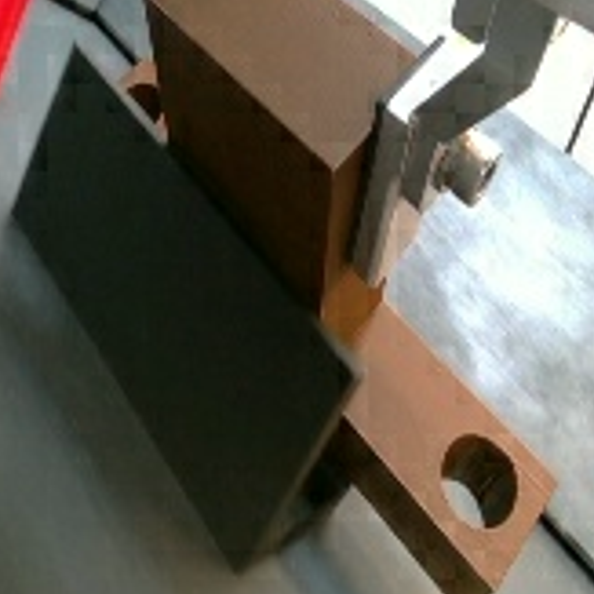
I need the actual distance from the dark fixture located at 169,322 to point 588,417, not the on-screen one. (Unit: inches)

11.4

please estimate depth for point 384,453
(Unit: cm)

15.6

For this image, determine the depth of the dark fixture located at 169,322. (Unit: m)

0.152

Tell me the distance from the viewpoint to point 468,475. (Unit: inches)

6.6

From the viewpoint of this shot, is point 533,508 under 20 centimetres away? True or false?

True

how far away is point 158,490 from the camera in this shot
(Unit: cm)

14.1

